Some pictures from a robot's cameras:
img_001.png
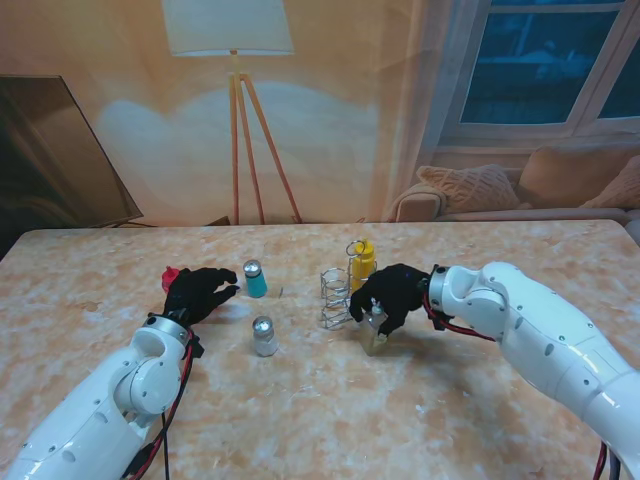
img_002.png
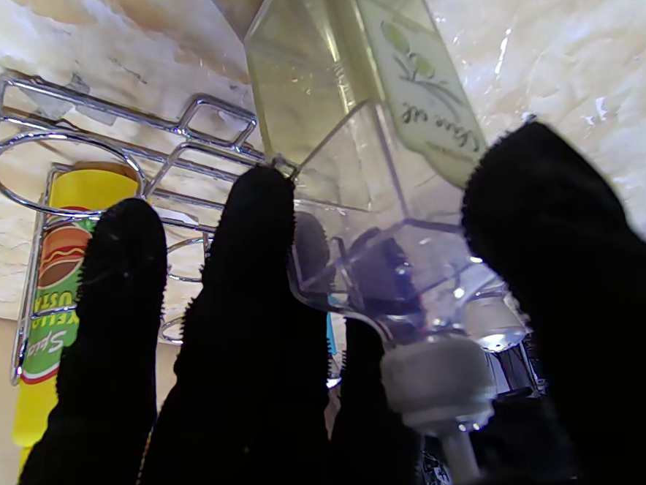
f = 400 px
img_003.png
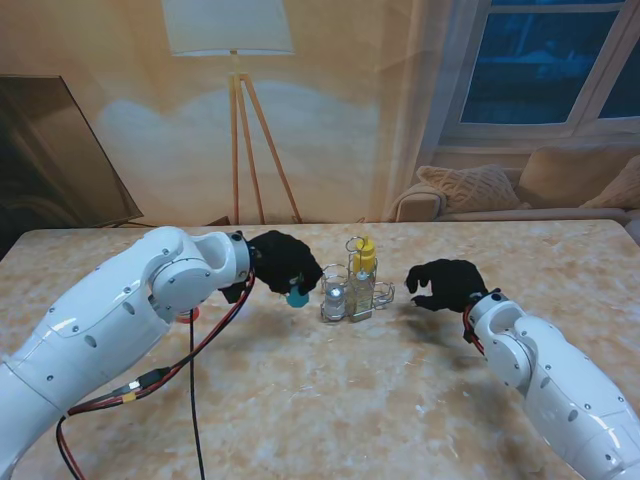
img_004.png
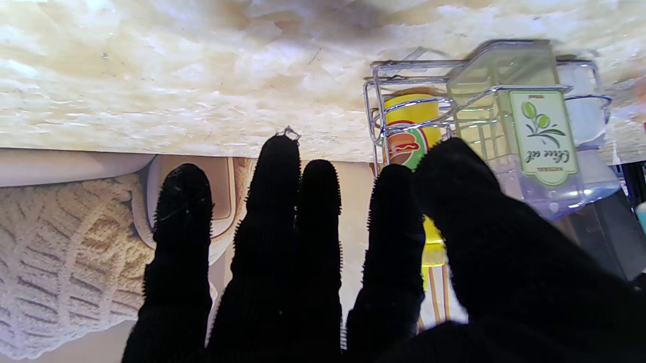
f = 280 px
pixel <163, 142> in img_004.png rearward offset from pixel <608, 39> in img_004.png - 14.9 cm
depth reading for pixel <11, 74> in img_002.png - 13.2 cm
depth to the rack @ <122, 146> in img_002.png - 16.9 cm
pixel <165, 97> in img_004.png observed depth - 21.0 cm
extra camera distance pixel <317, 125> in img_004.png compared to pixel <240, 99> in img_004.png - 7.3 cm
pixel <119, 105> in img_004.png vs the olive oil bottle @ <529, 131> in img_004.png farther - Pixel <119, 105> in img_004.png
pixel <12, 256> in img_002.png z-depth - 24.7 cm
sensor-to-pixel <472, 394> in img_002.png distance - 8.1 cm
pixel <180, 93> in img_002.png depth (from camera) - 15.4 cm
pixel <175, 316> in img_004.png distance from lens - 8.8 cm
